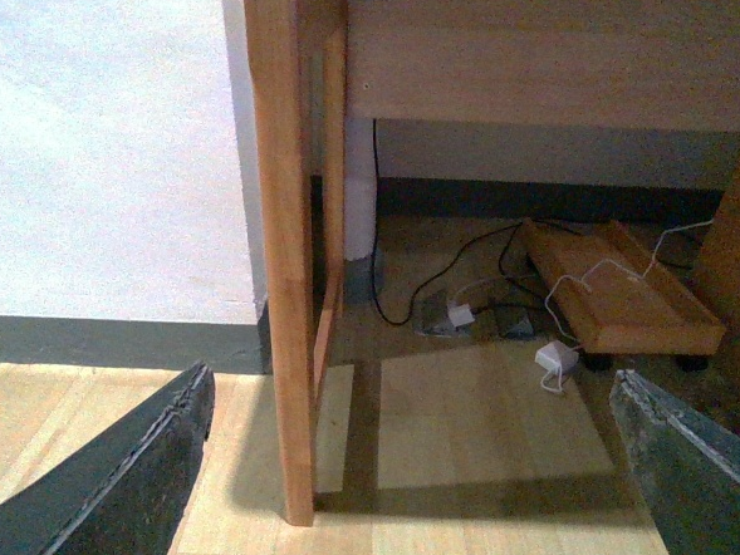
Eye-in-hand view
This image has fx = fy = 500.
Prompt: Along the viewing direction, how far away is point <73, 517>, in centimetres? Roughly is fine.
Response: about 6 cm

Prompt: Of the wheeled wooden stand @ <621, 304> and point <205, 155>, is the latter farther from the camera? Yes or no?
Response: no

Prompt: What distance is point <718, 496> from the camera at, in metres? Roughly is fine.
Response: about 0.08 m

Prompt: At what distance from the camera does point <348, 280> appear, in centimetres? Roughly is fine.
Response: about 103 cm

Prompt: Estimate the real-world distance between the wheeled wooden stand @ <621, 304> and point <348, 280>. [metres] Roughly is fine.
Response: about 0.53 m

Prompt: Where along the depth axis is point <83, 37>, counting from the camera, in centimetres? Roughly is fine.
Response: about 60 cm

